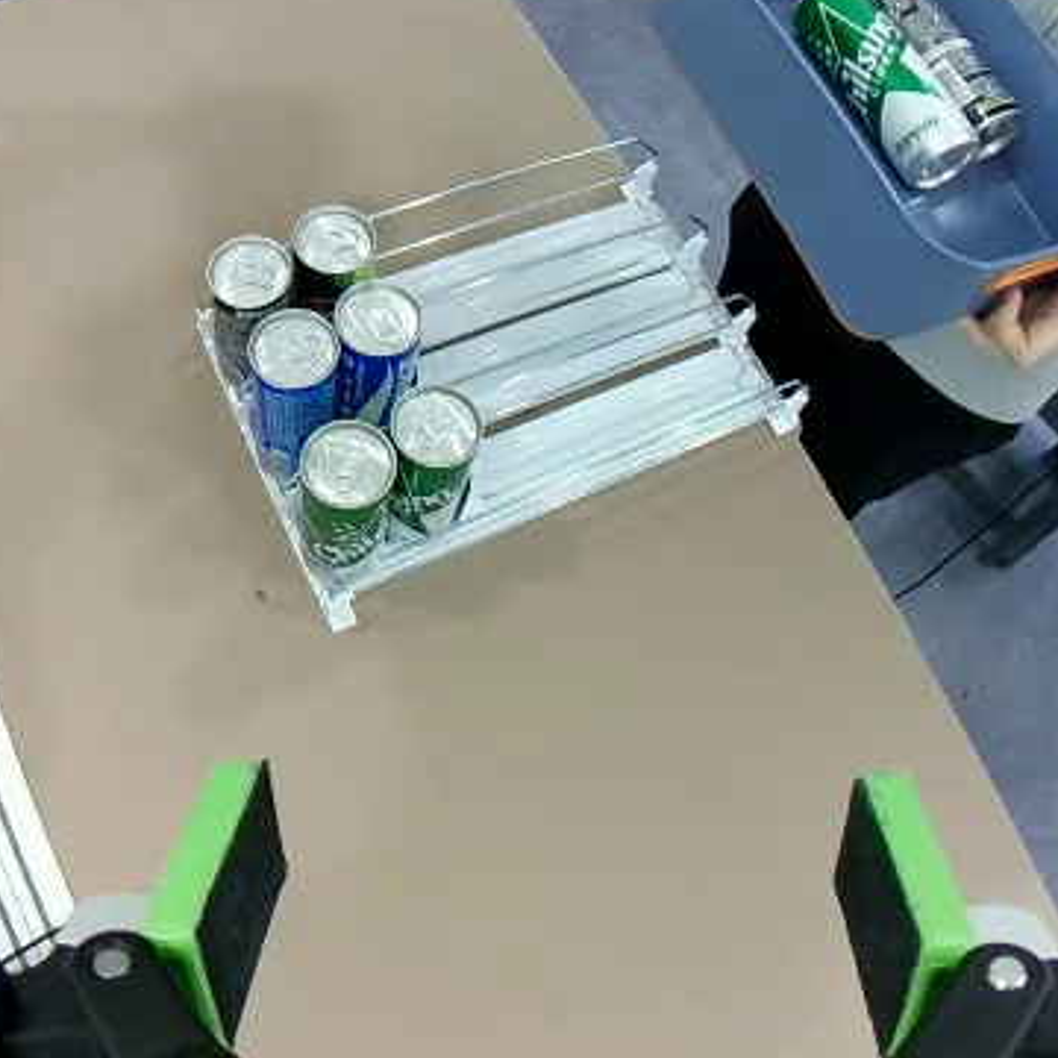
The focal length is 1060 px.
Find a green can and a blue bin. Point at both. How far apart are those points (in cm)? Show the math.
Green can: pixel (345, 456), depth ≈ 56.2 cm
Blue bin: pixel (906, 260), depth ≈ 49.3 cm
Offset in the image plane ≈ 30.0 cm
Depth offset = 56.2 − 49.3 = 6.9 cm
Distance = √(offset in the image plane² + depth offset²) = √(30.0² + 6.9²) = 30.8 cm
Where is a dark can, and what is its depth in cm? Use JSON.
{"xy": [985, 98], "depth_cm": 56.0}
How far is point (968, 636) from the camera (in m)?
1.790
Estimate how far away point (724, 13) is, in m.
0.538
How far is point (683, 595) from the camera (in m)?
0.721
